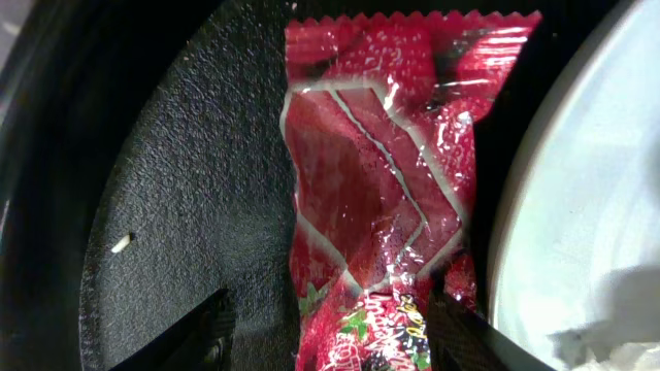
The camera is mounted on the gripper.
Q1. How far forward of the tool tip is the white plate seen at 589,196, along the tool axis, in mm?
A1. About 6 millimeters.

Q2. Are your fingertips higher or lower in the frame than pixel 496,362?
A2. Higher.

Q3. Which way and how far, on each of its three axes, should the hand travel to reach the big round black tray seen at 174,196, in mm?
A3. Left: 41 millimeters, up: 31 millimeters, forward: 8 millimeters.

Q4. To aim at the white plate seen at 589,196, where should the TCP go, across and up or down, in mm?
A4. Right: 68 millimeters, up: 32 millimeters.

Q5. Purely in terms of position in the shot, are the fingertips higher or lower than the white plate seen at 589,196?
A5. Lower.

